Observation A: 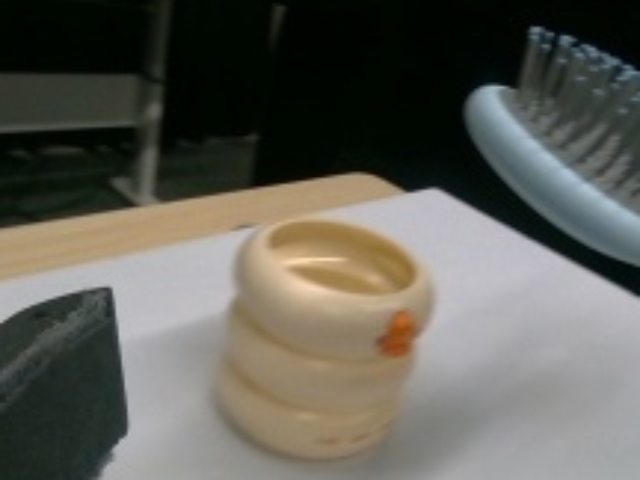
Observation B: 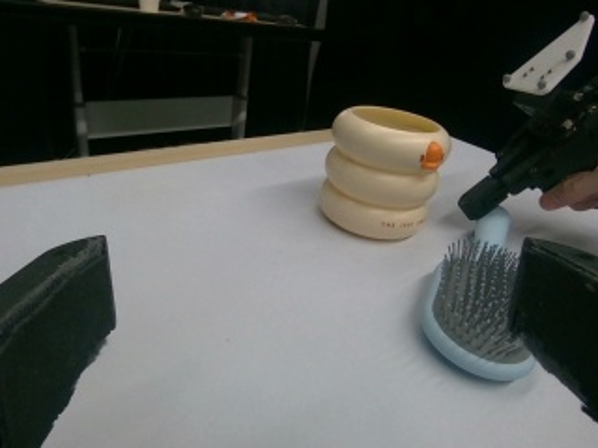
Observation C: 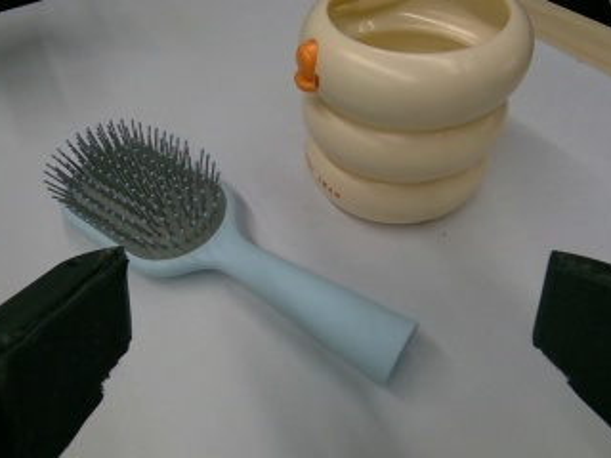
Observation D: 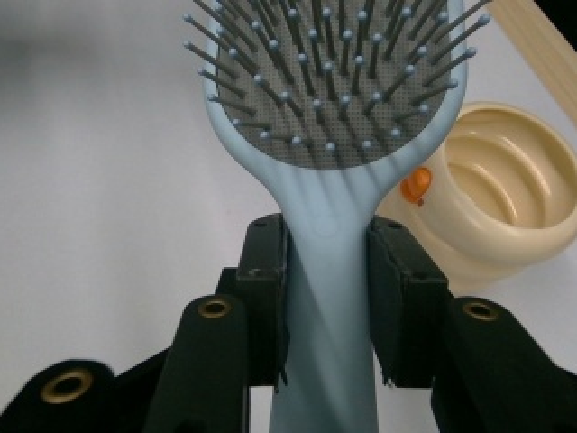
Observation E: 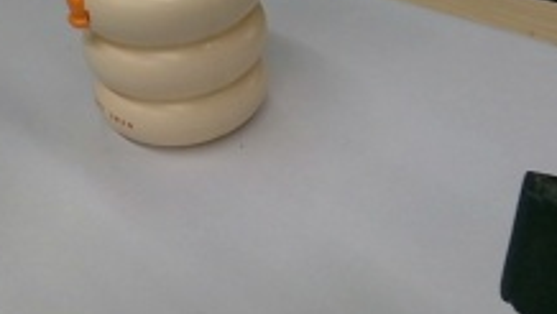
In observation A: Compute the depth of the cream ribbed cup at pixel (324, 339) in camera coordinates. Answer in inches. 11.5 inches.
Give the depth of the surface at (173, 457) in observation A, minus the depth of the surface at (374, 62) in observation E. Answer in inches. -2.1 inches.
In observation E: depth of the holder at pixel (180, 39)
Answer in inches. 10.2 inches.
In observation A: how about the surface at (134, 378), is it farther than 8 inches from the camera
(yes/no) Yes.
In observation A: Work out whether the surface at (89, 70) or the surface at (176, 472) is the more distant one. The surface at (89, 70).
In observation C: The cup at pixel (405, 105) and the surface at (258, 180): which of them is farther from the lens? The surface at (258, 180).
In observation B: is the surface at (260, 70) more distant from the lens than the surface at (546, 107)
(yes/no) Yes.
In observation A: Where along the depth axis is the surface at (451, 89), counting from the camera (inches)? 62.1 inches.
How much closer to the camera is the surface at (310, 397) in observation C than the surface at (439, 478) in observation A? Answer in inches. 6.1 inches.
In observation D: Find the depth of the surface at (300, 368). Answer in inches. 3.2 inches.
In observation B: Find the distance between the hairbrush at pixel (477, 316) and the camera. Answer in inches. 9.6 inches.
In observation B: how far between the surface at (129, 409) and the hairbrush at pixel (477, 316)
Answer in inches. 7.7 inches.
